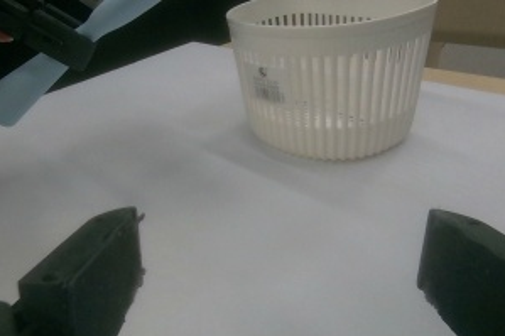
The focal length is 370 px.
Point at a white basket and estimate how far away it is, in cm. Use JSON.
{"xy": [330, 54], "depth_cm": 23.8}
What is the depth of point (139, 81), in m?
0.507
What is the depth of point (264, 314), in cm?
18.8
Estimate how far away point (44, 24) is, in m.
0.236
